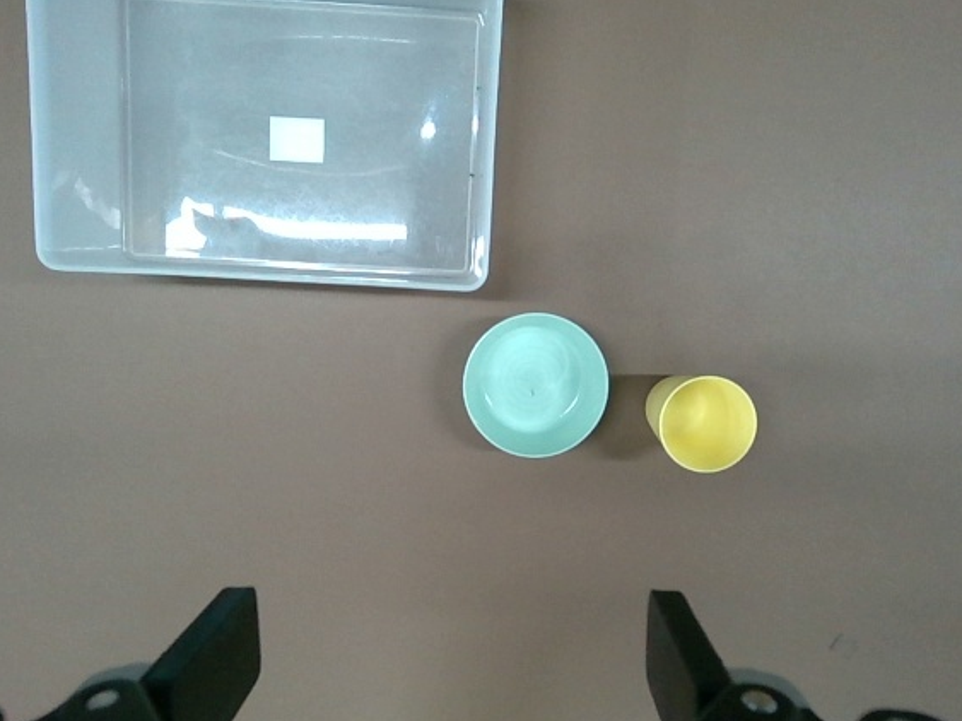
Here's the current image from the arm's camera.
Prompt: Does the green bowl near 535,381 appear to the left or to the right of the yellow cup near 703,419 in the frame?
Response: Left

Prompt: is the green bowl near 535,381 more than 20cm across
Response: Nope

